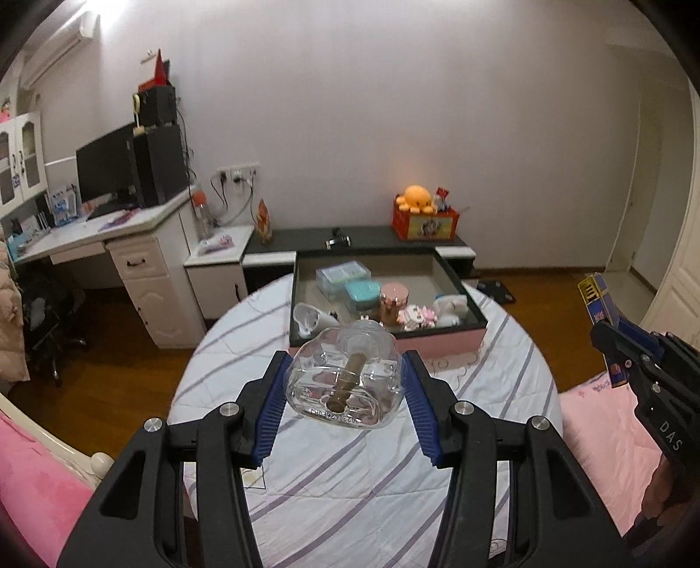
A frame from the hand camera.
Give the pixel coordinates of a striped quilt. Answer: <350, 480>
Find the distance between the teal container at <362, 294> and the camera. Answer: Somewhere near 43.1 cm.
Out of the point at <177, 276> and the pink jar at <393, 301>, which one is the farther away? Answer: It's the point at <177, 276>.
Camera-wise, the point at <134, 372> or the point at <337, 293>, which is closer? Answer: That's the point at <337, 293>.
